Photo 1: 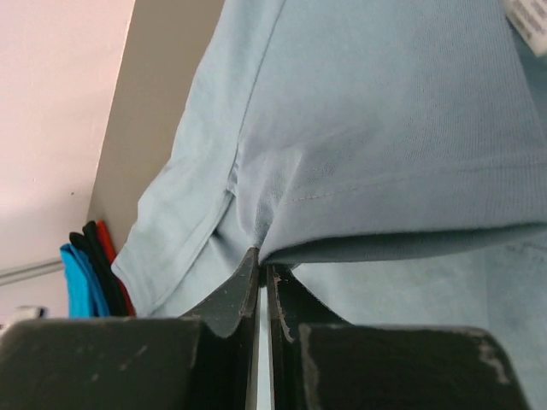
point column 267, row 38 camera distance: 8.8 inches.
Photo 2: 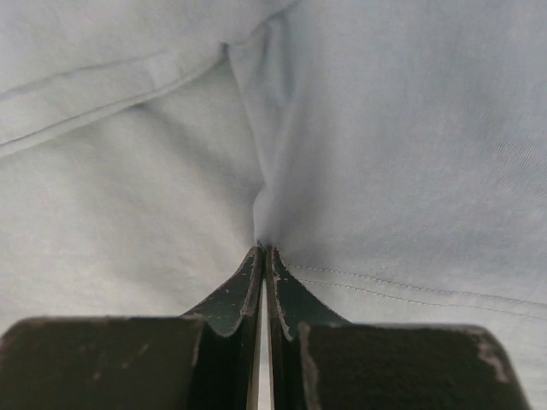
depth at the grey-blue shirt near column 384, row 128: 4.9 inches.
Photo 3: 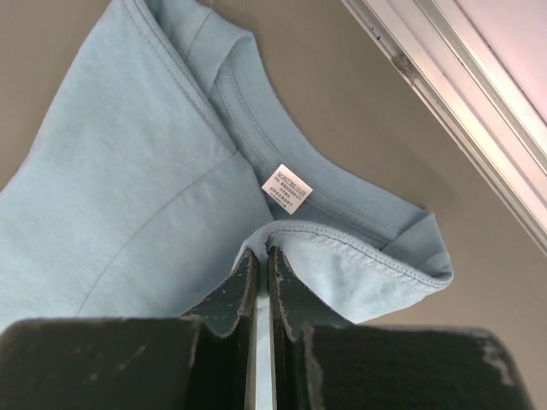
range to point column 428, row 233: 8.0 inches.
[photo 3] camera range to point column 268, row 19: 7.2 inches.
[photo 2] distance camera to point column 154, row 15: 5.0 inches.
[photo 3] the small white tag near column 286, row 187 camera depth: 8.1 inches.
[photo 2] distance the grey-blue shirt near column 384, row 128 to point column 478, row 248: 2.5 inches.
